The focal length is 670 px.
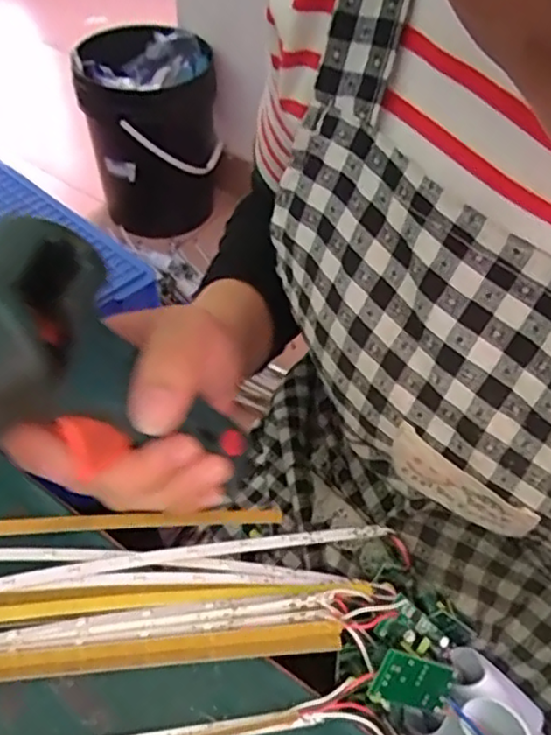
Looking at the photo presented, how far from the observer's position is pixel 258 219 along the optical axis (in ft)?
1.58

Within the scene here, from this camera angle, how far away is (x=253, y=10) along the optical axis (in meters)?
1.68

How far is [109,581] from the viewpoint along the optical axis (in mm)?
273

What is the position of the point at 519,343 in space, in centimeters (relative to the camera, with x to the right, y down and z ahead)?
(8.3, -0.8, 22.6)

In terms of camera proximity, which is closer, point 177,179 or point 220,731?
point 220,731

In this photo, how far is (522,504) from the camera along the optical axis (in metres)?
0.23

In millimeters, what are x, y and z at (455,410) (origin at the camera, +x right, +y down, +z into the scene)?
(65, 16, 241)

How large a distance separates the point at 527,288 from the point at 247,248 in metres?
0.28

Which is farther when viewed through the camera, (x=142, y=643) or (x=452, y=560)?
(x=452, y=560)

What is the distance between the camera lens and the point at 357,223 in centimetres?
26.0

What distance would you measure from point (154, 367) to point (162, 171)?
1.54 meters

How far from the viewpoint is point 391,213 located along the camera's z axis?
0.823ft

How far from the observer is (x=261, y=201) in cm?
48.4

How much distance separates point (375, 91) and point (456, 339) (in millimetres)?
97

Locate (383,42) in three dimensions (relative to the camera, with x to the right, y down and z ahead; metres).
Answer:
(0.039, -0.118, 0.248)

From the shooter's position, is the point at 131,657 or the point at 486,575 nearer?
the point at 131,657

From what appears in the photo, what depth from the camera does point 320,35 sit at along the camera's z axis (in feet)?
0.92

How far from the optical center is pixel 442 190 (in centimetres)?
23.3

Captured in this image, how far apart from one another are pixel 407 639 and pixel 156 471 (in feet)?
0.42

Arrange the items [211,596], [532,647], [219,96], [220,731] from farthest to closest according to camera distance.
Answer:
[219,96] > [532,647] > [211,596] > [220,731]

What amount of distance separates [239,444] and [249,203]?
0.781 ft

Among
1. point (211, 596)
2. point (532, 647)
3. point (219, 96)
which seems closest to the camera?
point (211, 596)

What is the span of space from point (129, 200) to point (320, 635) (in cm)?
154.3
